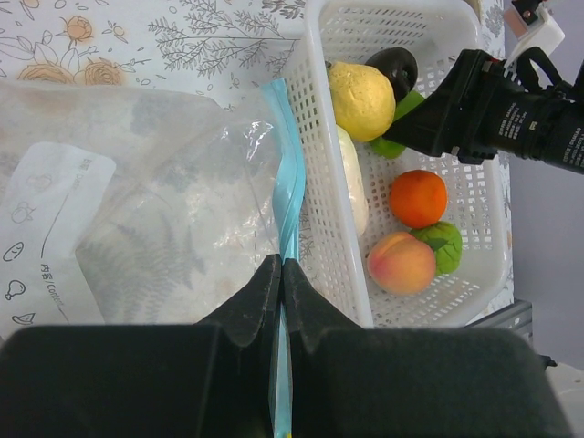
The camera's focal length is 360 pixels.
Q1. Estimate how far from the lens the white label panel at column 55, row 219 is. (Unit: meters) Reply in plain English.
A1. The depth at the white label panel at column 55, row 219 is 0.272 m.

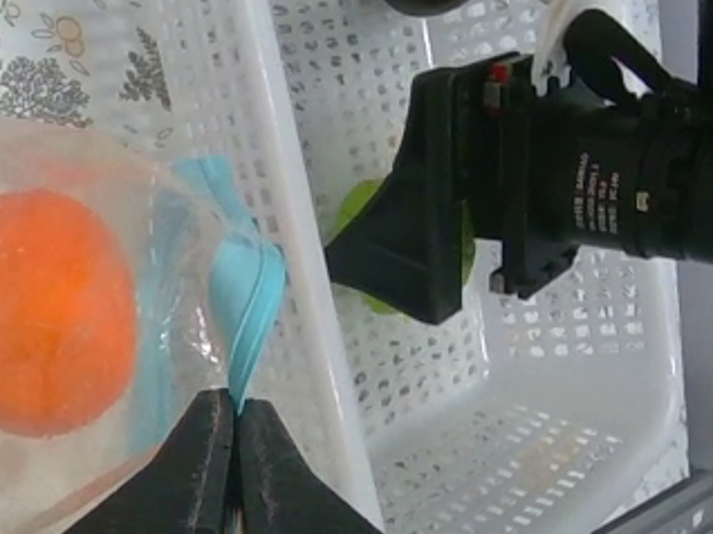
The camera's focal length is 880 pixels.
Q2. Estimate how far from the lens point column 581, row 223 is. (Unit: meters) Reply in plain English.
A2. The depth at point column 581, row 223 is 0.353 m.

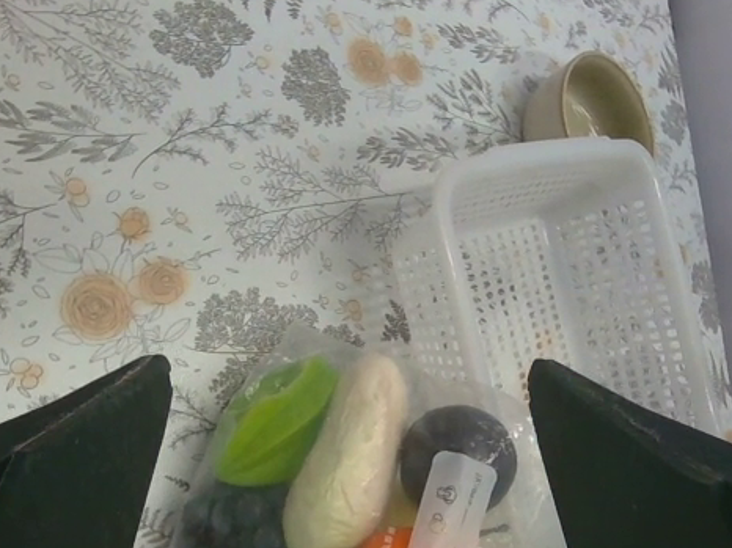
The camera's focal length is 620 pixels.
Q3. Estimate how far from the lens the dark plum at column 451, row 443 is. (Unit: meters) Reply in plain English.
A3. The depth at the dark plum at column 451, row 443 is 0.327 m.

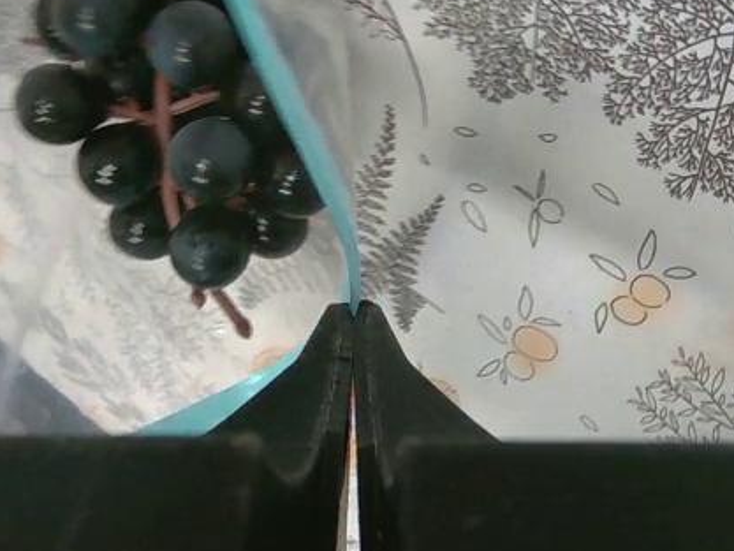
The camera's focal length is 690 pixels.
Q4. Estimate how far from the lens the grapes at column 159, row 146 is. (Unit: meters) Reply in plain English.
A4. The depth at the grapes at column 159, row 146 is 0.165 m.

